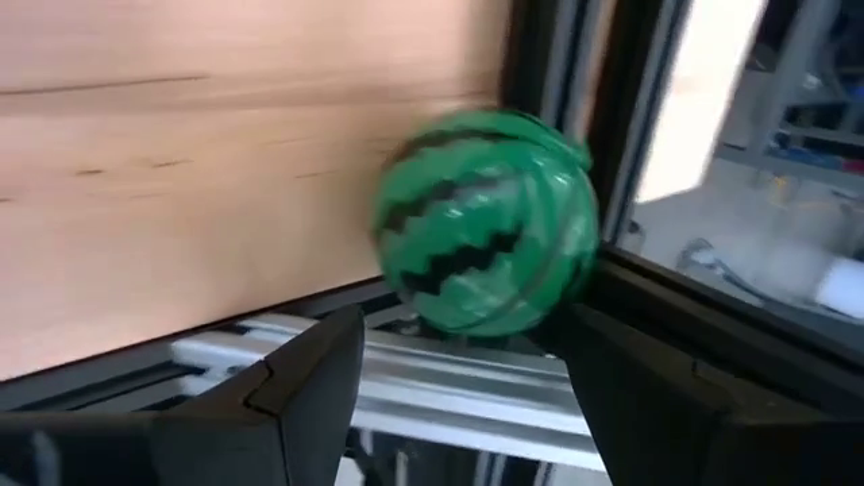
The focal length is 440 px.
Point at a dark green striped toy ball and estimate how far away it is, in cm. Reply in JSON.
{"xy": [483, 227], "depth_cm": 9.2}
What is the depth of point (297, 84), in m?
0.10
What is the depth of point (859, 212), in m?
3.02
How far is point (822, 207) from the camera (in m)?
2.90
